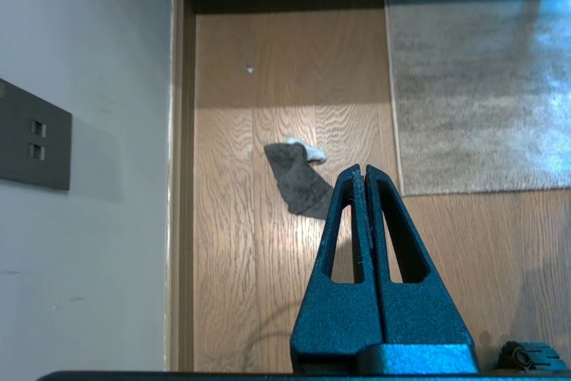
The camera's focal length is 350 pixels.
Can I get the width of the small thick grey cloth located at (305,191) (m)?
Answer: 0.073 m
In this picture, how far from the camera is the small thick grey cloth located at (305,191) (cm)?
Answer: 61.9 cm
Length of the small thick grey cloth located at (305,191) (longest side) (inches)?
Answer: 6.0 in
